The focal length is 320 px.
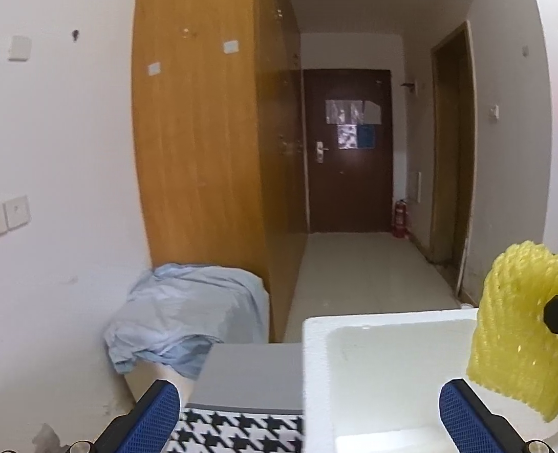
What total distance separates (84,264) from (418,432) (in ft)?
3.714

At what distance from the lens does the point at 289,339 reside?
68.50 inches

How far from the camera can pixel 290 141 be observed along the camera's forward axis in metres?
2.365

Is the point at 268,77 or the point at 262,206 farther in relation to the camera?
the point at 268,77

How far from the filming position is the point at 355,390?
24.8 centimetres

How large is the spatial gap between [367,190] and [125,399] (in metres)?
3.352

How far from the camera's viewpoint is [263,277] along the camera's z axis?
1412mm

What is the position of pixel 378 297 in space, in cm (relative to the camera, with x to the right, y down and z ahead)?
(71.2, 50.2, 214.5)

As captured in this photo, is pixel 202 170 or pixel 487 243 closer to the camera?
pixel 202 170

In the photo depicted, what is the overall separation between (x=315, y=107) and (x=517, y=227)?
109.70 inches

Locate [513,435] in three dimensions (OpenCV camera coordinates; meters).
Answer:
(0.065, 0.055, 0.054)

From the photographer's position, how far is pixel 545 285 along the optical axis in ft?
0.352

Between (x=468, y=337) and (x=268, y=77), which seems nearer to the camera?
(x=468, y=337)

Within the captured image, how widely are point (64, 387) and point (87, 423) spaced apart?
0.600 ft

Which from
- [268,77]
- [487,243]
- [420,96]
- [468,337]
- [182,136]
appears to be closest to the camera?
[468,337]

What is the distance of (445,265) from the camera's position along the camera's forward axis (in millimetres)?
2604

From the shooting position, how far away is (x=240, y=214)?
135.1cm

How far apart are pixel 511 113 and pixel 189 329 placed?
71.44 inches

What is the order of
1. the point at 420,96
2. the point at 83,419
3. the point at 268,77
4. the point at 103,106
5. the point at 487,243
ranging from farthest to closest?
the point at 420,96 → the point at 487,243 → the point at 268,77 → the point at 103,106 → the point at 83,419

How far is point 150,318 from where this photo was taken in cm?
106.8

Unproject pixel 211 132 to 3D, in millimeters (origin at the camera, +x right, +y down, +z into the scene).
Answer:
(-287, -406, 1277)

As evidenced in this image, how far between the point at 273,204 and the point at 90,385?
1.160 meters

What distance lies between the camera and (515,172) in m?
1.289
